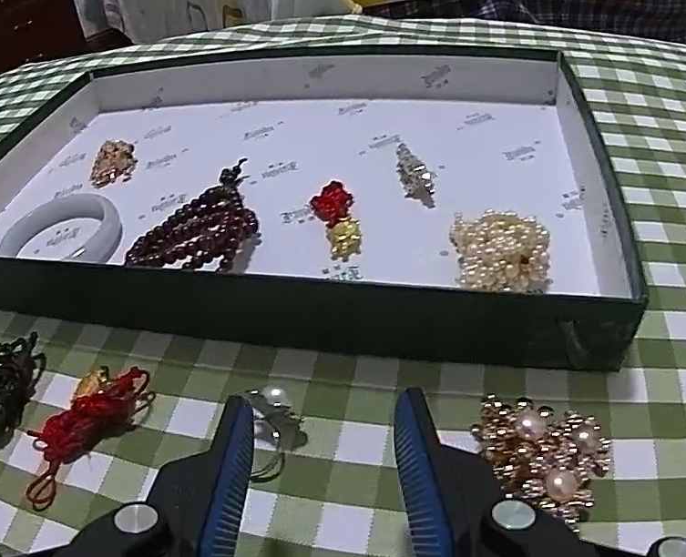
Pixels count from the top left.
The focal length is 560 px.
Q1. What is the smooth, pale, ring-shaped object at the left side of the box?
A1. A white bangle

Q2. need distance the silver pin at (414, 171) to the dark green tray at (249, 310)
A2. 11.7 centimetres

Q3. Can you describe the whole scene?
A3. A shallow open box with a white patterned lining sits on a green and white checkered cloth, holding several pieces of jewelry and beaded items. More pieces lie on the cloth in front of it, including a bundle of red cord and a sparkly cluster with pearl-like beads. Two black and blue gripper fingers reach in from the bottom, near a silver ring-like piece.

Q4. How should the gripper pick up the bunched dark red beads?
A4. Grasp several strands together gently and lift slowly so the string isn't strained or snagged.

